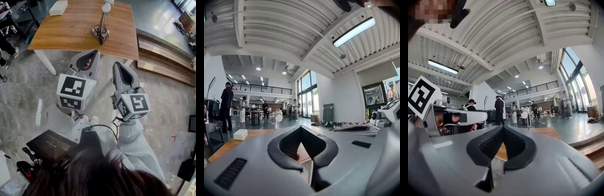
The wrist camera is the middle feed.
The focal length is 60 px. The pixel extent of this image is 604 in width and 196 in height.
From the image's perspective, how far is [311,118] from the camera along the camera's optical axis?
12.840 ft

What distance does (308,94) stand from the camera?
5357 millimetres

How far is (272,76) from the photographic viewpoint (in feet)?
21.316

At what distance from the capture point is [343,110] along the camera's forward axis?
2318 millimetres

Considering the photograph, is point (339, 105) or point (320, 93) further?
point (320, 93)

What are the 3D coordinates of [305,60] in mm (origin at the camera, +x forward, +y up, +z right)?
(1728, 1258, 126)

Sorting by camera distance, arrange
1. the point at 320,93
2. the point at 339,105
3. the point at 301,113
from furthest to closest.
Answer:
the point at 301,113 → the point at 320,93 → the point at 339,105

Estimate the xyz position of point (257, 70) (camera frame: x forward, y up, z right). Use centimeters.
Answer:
(549.5, 324.8, -531.1)

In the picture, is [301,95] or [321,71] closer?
[321,71]

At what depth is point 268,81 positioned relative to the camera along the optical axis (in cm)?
627.2

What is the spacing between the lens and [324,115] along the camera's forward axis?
3116 mm

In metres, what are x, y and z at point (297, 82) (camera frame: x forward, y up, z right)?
(7.286, 2.055, -0.613)

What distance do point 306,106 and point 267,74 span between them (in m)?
6.003

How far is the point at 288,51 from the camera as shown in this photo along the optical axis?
1.518 metres

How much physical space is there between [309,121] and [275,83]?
5.882 meters

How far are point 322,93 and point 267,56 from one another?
10.853 ft

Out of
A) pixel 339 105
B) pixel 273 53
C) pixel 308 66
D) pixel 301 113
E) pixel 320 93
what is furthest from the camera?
pixel 301 113

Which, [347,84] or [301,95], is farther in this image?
[301,95]

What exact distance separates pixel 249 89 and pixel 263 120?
13.806 feet

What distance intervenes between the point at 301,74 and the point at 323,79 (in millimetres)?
3123

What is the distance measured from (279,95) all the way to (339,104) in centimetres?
607.2

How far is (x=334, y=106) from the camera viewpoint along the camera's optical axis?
2756mm

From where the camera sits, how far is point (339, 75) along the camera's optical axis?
8.551ft
